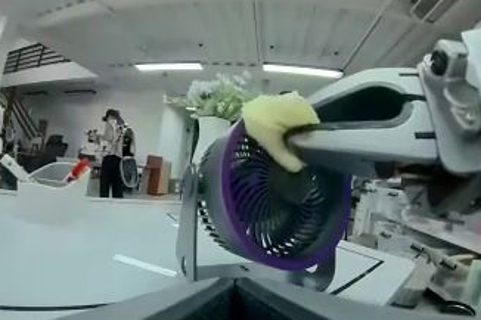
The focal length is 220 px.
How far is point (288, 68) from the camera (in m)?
3.20
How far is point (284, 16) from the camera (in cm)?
253.3
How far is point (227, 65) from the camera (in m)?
4.08
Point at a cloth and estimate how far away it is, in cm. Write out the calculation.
Location: (278, 124)
Opposite edges: (262, 147), (307, 102)
Size in the image = sqrt((307 - 262)^2 + (147 - 102)^2) = 64 px
Real size ≈ 5.0 cm
Depth = focal length * real size / size in the image = 220 * 5.0 / 64 = 17.2 cm
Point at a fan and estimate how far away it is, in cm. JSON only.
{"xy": [278, 207], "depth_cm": 20.0}
